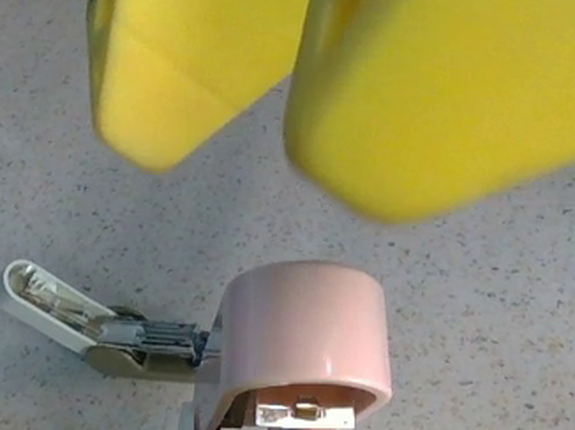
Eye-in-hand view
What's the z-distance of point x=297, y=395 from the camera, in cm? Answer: 8.4 cm.
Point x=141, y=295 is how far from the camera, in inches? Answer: I'd say 15.0 in.
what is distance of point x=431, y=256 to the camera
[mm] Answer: I'd estimate 378 mm.
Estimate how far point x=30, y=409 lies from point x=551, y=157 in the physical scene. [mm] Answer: About 333 mm apart.
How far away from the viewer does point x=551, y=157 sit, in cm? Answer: I'd say 5.9 cm.
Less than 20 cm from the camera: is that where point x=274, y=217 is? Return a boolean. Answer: False
